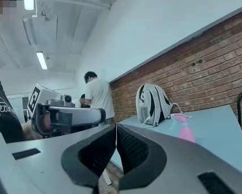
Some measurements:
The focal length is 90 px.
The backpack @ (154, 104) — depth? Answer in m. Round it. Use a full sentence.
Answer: The camera is separated from the backpack @ (154, 104) by 0.8 meters.
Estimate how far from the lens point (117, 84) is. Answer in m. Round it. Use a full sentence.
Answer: By my estimate, point (117, 84) is 1.7 meters from the camera.
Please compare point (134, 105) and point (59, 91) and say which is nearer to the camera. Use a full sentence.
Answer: Comparing point (134, 105) and point (59, 91), the smaller distance from the camera belongs to point (134, 105).
